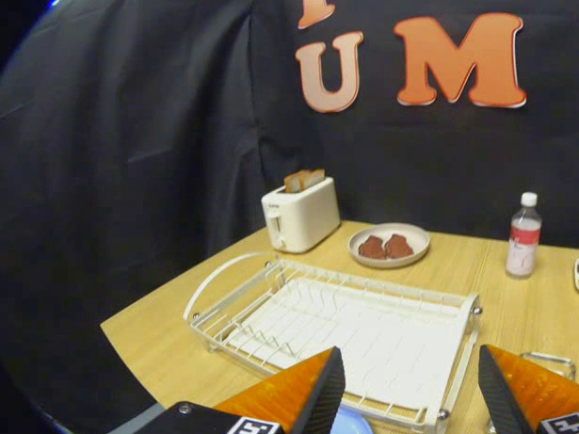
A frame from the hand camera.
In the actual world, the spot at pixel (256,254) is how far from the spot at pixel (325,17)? 33.8 inches
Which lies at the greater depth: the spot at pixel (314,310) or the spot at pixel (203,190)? the spot at pixel (203,190)
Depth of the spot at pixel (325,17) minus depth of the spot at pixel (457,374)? 19.7 inches
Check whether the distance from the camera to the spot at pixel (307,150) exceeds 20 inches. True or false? true
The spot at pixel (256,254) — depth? 32.1 inches
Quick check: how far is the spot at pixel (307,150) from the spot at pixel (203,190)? 16.9 inches
